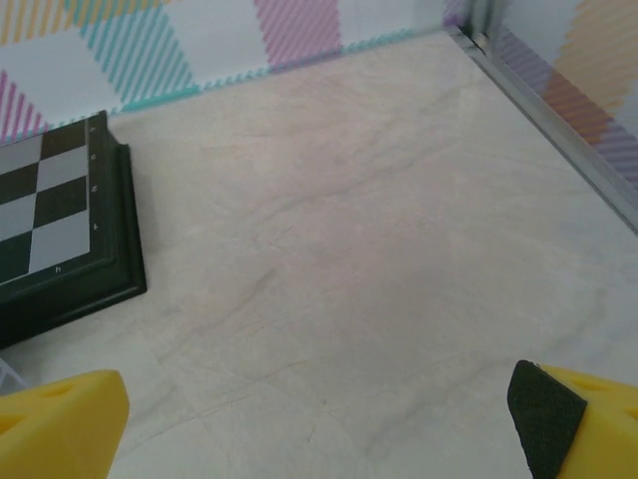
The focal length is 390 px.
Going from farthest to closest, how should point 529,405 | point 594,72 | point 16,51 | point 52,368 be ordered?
point 16,51 > point 594,72 > point 52,368 > point 529,405

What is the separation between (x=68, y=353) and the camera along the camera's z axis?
25.9 cm

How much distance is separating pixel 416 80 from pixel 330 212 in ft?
0.59

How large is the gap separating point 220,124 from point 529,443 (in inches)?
14.36

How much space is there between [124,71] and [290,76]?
0.586 ft

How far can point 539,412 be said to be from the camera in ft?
0.27

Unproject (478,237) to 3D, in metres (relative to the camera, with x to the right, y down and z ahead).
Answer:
(0.113, -0.003, 0.269)

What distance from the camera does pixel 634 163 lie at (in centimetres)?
31.1

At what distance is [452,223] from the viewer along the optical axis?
0.914 ft

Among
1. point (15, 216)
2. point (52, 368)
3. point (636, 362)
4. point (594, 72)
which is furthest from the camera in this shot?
point (594, 72)

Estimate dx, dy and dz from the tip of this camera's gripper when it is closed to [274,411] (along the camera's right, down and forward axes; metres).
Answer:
(-0.024, 0.061, 0.128)

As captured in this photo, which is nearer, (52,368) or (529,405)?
(529,405)

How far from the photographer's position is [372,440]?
20.5cm

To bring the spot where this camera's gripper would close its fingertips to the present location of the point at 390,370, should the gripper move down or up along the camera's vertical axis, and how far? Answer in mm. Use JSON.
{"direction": "down", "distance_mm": 40}

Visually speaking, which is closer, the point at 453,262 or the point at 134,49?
the point at 453,262

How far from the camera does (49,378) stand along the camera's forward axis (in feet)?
0.82

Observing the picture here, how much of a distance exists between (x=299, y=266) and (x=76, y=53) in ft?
1.08

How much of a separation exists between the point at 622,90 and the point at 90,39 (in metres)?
0.49

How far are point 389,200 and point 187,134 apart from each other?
0.691ft

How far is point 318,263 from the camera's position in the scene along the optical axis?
27.4 centimetres

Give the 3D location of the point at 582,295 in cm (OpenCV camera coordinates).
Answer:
(16.2, 3.3, 23.4)

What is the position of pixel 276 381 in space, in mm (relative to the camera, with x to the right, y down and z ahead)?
(-22, 83, 230)

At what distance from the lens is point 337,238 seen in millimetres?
285

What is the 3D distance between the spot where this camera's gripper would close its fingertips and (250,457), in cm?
14.5

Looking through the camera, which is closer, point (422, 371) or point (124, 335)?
point (422, 371)

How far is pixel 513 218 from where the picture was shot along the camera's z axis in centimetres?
27.4

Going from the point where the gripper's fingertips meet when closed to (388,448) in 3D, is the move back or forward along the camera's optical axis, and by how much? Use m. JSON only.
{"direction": "forward", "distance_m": 0.109}
